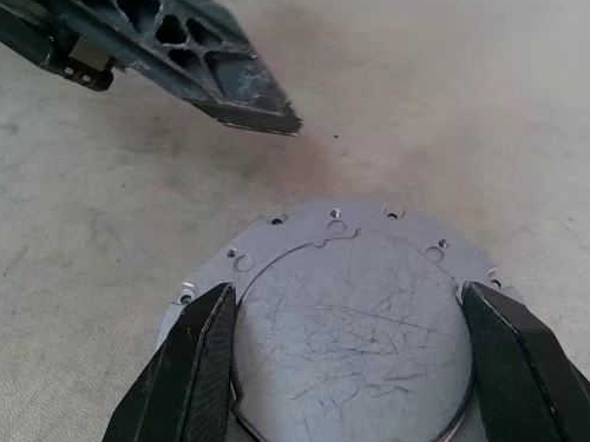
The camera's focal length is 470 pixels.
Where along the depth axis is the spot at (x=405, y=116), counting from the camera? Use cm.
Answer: around 21.4 cm
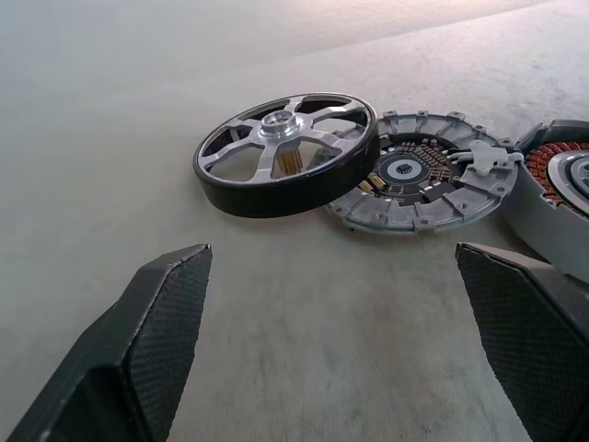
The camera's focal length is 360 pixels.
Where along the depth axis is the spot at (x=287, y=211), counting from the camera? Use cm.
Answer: around 14.5 cm
